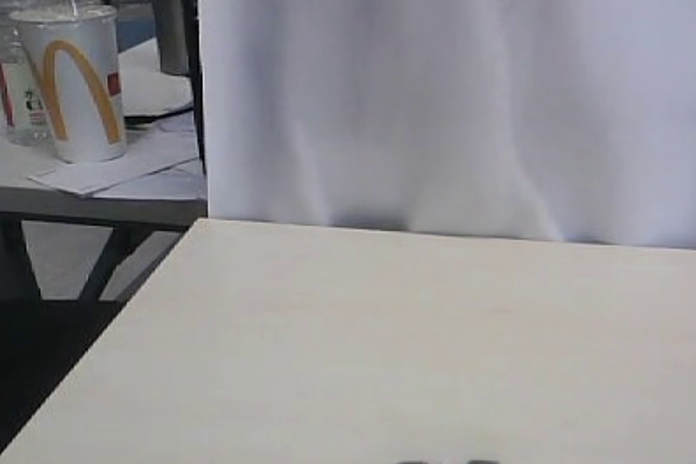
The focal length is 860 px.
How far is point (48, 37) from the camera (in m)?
0.789
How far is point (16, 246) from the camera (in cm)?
86.6
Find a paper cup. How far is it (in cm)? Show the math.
Position in the image: (76, 78)
Opposite edges: (61, 1), (93, 162)
Size in the image = √((93 - 61)² + (162 - 1)²) = 164 px
Actual size ≈ 15.2 cm
Depth = focal length × actual size / size in the image = 860 × 15.2 / 164 = 79.7 cm
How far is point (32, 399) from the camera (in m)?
0.543
